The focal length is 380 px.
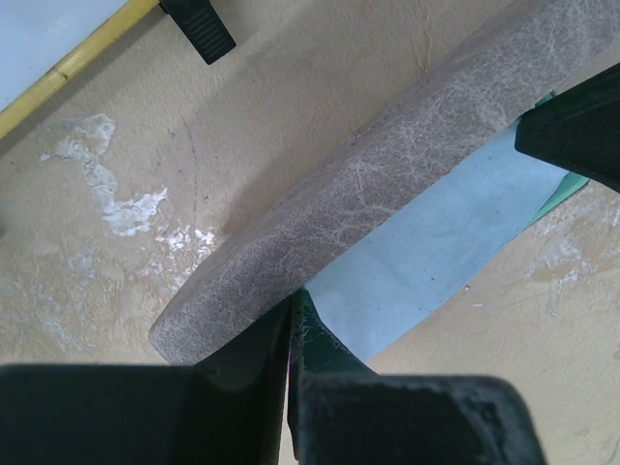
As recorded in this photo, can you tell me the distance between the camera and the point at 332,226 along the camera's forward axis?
9.6cm

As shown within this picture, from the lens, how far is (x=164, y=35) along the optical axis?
5.98 inches

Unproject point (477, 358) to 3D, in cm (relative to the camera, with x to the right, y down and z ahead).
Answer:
(9.3, 7.0, 21.4)

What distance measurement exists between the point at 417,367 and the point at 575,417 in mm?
114

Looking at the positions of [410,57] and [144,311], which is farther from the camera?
[144,311]

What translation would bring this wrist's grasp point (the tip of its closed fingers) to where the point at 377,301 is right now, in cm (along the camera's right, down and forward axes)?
(3.7, 0.5, 2.5)

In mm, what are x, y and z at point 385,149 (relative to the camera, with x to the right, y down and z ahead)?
(17, -21, 91)

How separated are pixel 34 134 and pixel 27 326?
10.0cm

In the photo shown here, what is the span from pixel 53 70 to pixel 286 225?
0.342 ft

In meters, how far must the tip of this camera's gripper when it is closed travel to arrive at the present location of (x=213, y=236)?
0.058

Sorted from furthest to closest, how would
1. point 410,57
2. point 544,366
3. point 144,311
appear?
point 544,366, point 144,311, point 410,57

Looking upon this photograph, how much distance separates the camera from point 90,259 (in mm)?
182

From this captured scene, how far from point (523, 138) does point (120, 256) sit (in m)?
0.180

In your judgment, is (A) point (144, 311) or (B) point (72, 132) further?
(A) point (144, 311)

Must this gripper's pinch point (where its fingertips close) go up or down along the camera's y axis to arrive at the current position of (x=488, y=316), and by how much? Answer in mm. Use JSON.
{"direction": "down", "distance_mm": 19}

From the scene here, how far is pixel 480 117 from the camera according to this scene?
3.49 inches

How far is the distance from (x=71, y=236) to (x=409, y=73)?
0.567ft

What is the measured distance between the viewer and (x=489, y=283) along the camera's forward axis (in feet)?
0.649

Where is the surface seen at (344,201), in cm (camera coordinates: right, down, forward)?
(0.7, -0.9, 9.4)

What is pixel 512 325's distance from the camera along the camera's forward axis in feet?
0.681

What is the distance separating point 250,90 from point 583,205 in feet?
0.559

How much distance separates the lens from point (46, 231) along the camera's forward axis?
17.6 cm

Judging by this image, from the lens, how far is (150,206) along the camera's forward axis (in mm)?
175

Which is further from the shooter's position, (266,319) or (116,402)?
(266,319)

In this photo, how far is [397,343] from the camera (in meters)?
0.207

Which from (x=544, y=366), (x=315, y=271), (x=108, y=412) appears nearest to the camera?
(x=108, y=412)

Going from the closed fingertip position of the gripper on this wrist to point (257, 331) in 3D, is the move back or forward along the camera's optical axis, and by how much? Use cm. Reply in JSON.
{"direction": "back", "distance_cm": 4.9}
